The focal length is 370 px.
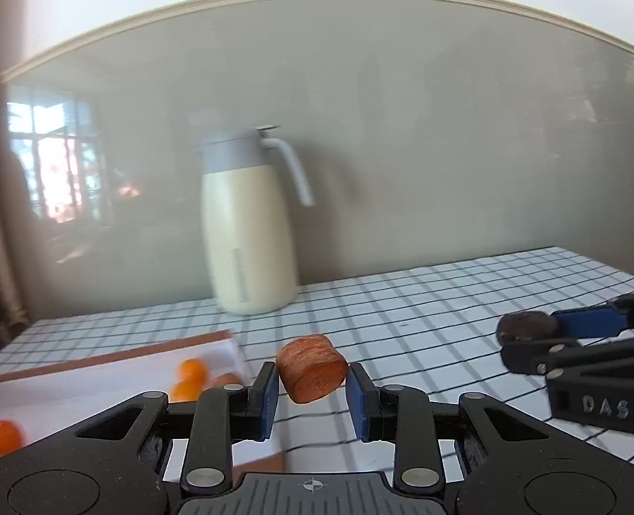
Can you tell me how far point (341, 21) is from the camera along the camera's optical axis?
593mm

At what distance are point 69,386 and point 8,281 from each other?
18.49 inches

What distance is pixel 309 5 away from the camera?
579 mm

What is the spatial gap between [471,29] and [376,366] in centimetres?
69.8

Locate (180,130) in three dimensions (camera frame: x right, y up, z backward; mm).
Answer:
(-246, 235, -610)

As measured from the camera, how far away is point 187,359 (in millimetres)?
376

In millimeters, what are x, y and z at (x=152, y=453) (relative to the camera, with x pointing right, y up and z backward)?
(-38, -45, -70)

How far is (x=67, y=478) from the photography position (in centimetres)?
4.8

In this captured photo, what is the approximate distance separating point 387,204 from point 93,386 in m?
0.568

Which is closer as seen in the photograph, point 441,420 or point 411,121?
point 441,420

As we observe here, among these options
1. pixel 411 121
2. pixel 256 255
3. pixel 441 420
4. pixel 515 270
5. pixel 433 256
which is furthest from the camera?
pixel 433 256

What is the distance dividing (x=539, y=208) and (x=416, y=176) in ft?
1.044

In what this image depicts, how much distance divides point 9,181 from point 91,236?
0.857 ft

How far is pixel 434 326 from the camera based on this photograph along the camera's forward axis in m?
0.444

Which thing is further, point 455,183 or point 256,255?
point 455,183

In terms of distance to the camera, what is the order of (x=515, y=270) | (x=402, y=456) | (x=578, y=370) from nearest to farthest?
(x=402, y=456) → (x=578, y=370) → (x=515, y=270)

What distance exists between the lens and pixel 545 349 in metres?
0.153

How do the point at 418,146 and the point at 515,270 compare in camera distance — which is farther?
the point at 418,146

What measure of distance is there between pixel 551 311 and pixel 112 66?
854 millimetres

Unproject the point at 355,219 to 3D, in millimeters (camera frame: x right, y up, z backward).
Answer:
(72, 70, -680)

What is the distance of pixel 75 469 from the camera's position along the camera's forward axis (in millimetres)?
51

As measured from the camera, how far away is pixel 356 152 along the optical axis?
2.146 ft

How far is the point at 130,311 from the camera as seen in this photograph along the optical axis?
2.015 feet
